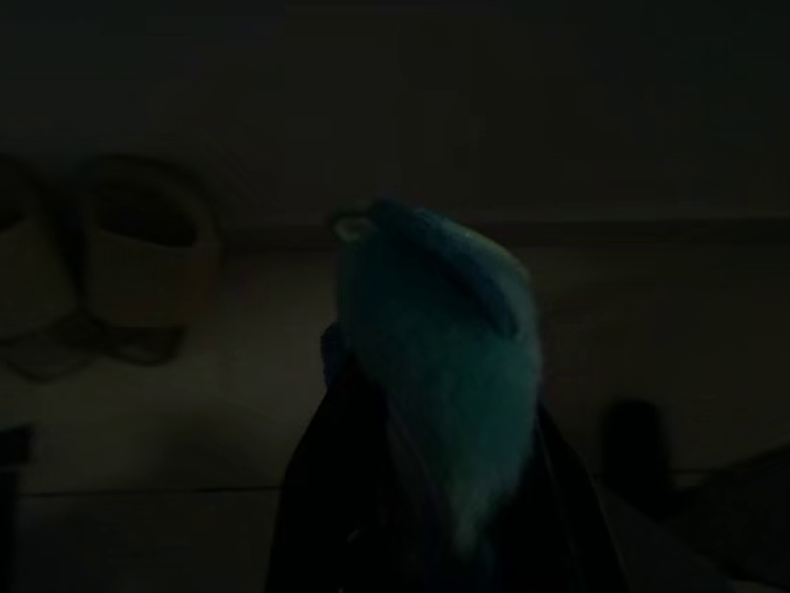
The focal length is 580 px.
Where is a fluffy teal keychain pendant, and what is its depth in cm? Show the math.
Pixel: (437, 310)
Endpoints: (382, 390), (538, 351)
Size in pixels = √((538 − 382)² + (390 − 351)²) = 161 px
Actual size ≈ 1.9 cm
Distance = focal length × actual size / size in pixels = 580 × 1.9 / 161 = 6.8 cm
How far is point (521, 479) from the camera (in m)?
0.066
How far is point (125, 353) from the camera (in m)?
0.633
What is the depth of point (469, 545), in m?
0.064
